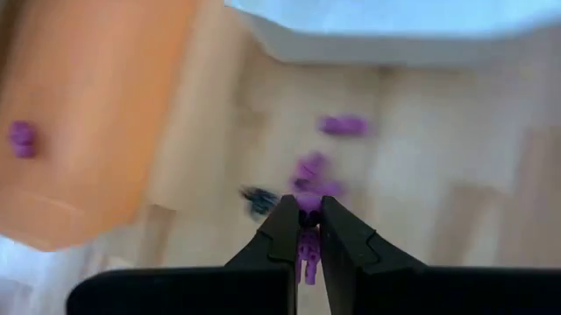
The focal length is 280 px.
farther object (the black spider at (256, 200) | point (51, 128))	point (51, 128)
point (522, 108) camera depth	0.201m
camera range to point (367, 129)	0.215m
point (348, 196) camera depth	0.214m
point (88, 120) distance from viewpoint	0.253m
